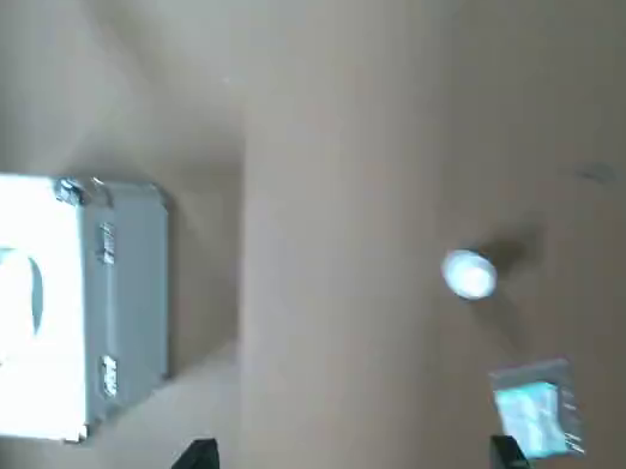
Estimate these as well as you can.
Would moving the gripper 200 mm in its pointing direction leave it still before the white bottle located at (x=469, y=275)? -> Yes
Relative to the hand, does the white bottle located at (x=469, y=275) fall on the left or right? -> The white bottle located at (x=469, y=275)? right.
